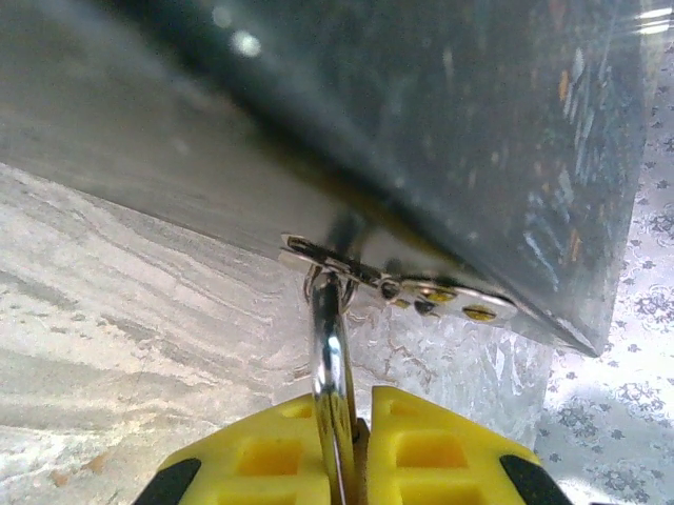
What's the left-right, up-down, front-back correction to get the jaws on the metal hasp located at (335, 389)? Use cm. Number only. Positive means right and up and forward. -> -0.2, 3.1, -2.7
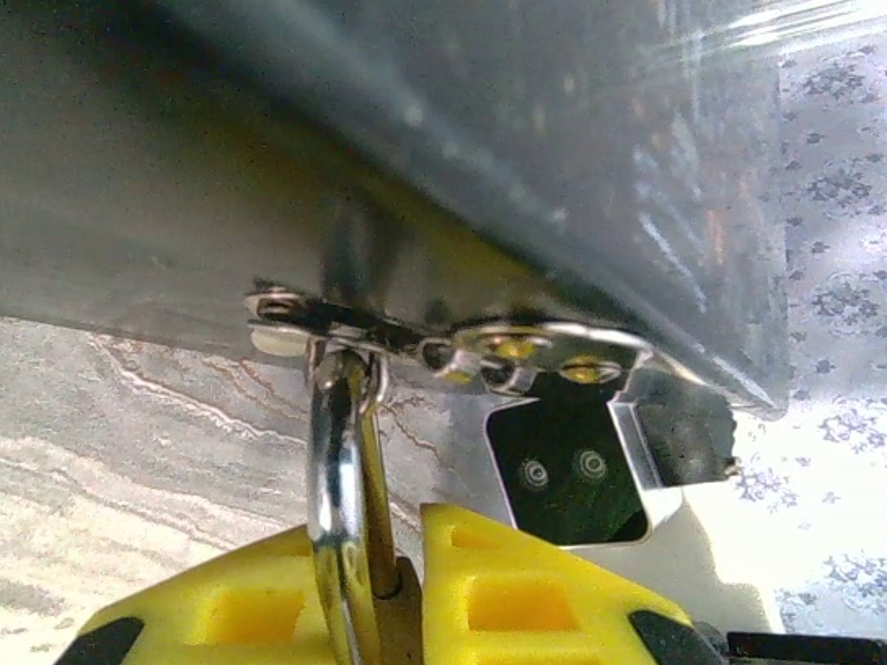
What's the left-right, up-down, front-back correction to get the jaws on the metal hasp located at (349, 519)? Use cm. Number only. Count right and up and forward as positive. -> -0.3, 2.5, -2.1
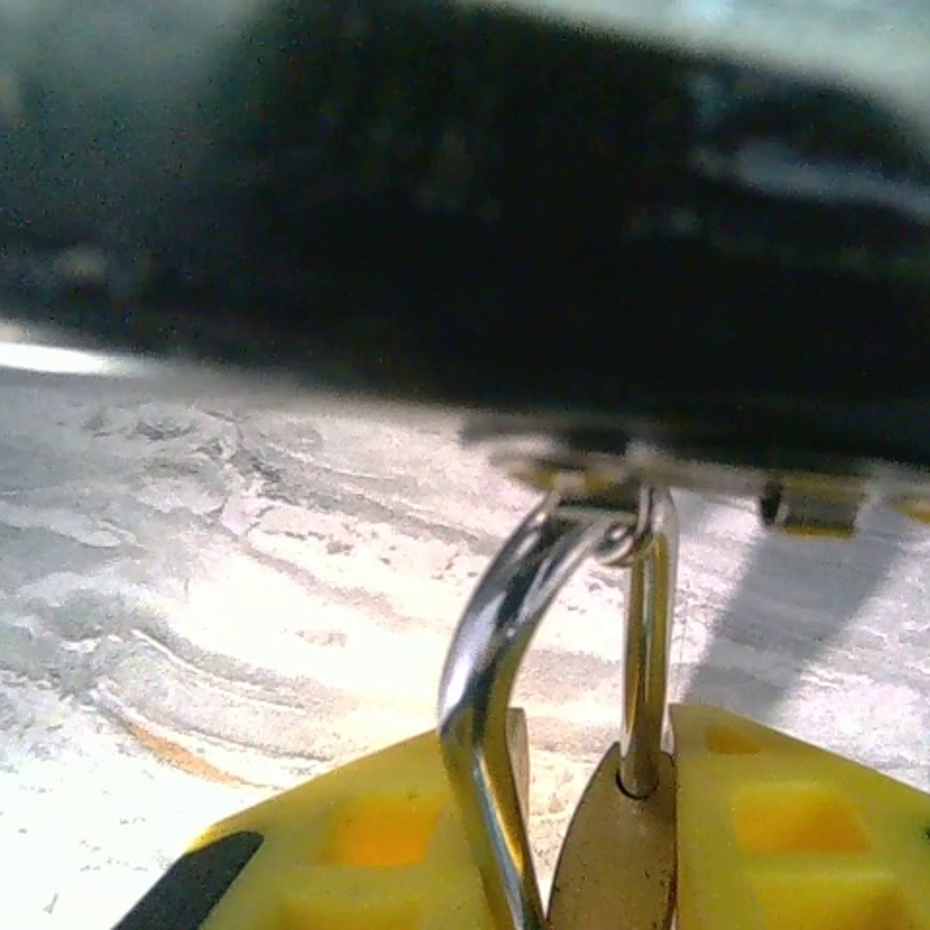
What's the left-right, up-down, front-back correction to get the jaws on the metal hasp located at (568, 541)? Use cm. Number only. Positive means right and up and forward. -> -0.2, 3.8, -1.4
